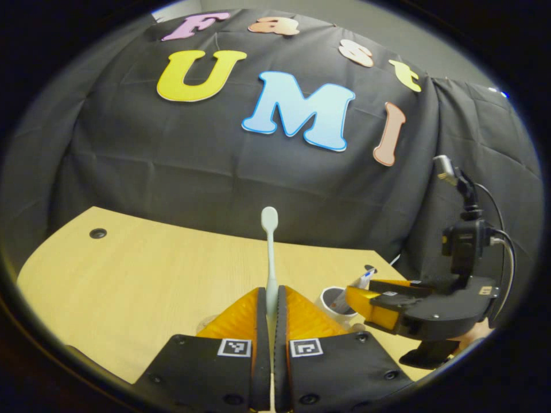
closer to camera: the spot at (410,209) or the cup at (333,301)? cup at (333,301)
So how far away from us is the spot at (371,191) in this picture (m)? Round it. 0.76
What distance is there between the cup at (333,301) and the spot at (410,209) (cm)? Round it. 82
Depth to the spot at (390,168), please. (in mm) 721
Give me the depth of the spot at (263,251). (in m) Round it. 0.59
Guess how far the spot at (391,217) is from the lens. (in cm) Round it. 80
